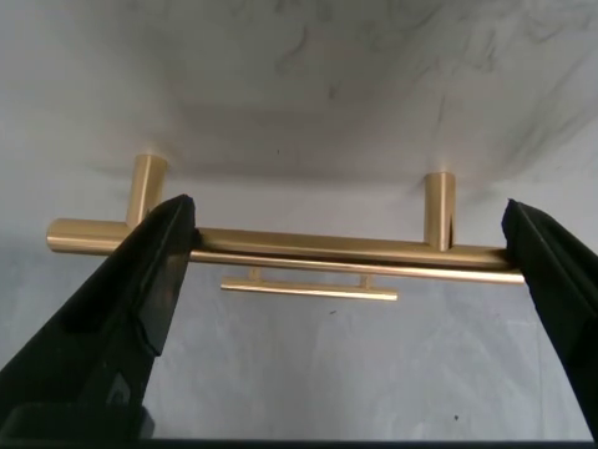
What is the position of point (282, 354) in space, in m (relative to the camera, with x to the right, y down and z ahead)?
(-0.021, 0.166, 0.517)

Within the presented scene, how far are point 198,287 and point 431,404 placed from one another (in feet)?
1.09

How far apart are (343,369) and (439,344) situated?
0.13m

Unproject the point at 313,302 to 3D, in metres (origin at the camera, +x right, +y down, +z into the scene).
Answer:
(0.019, 0.101, 0.526)

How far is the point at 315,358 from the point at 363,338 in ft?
0.21

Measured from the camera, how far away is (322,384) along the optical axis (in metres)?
0.51

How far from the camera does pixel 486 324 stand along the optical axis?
0.50 m

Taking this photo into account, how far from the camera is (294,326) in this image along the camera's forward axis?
523 mm

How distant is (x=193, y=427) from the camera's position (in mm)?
510

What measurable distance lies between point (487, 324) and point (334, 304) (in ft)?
0.65

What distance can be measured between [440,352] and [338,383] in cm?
13.5

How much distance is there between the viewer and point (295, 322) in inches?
20.63

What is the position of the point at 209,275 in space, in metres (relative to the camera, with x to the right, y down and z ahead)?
(-0.118, 0.068, 0.548)

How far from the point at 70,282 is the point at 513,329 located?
0.59m

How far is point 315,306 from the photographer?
20.69 inches

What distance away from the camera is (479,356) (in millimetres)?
498

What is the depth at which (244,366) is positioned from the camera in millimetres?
519

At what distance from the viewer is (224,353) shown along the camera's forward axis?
0.53 m
